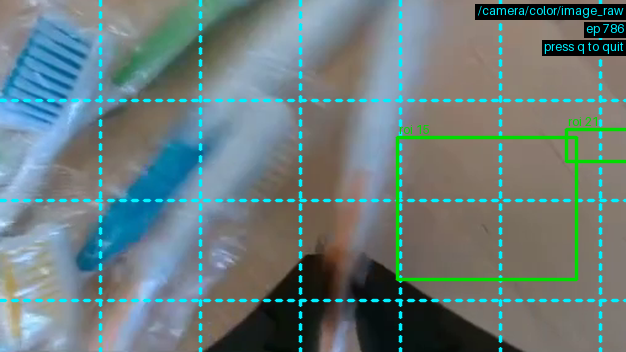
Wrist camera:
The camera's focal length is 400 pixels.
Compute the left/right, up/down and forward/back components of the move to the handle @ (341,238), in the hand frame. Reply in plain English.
It needs 0.1 in left, 0.6 in up and 0.4 in back.
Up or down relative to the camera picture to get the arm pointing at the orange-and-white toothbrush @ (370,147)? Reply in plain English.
Head up to aim at the orange-and-white toothbrush @ (370,147).
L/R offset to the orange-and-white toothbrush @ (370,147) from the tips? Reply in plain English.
Probably 0.2 in right.
